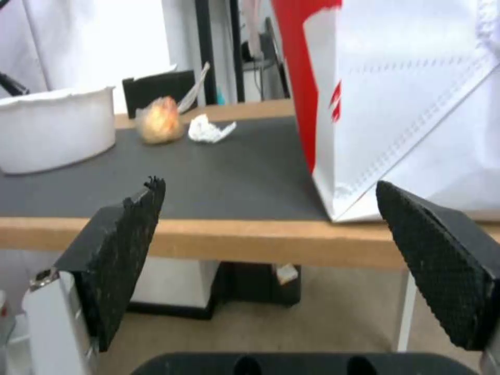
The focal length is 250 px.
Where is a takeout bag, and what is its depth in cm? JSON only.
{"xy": [412, 104], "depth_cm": 19.2}
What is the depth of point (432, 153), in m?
0.194
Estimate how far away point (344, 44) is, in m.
0.198
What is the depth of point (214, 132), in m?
0.487
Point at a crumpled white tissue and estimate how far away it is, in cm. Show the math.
Location: (210, 128)
Edges: (189, 125), (228, 134)
Apparent span = √((228 − 189)² + (134 − 125)²) = 40 px
True span ≈ 8.1 cm
Distance from the camera = focal length × true span ÷ apparent span = 250 × 8.1 ÷ 40 = 50.6 cm
